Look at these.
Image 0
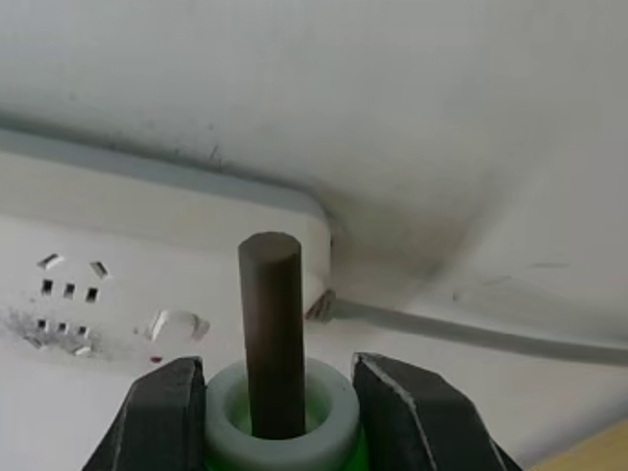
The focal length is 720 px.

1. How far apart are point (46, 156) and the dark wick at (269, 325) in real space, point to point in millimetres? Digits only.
119
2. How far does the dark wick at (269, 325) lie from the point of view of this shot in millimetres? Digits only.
82
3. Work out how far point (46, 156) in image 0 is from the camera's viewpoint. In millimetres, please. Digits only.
177
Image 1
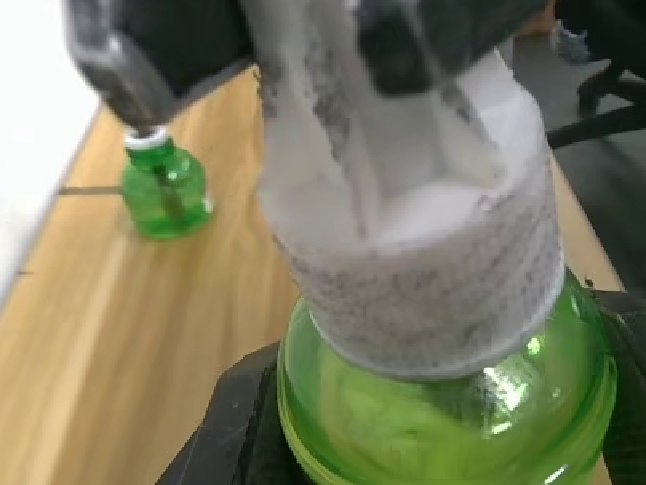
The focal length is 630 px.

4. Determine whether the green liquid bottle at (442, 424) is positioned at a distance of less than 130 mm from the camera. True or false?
true
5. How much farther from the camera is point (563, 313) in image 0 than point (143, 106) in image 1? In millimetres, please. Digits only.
210
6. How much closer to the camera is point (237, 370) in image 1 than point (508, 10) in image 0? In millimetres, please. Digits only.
87
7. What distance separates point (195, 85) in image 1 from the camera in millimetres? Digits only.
57
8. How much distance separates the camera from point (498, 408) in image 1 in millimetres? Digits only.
64
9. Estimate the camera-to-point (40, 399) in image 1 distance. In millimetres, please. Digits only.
293
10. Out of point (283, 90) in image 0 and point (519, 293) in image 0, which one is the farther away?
point (519, 293) in image 0
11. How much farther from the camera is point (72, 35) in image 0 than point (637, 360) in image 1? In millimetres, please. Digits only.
98
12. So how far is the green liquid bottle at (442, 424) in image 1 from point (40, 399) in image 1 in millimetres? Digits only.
274
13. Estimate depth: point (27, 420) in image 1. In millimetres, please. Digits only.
285
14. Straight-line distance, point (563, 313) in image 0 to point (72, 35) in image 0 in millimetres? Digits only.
192
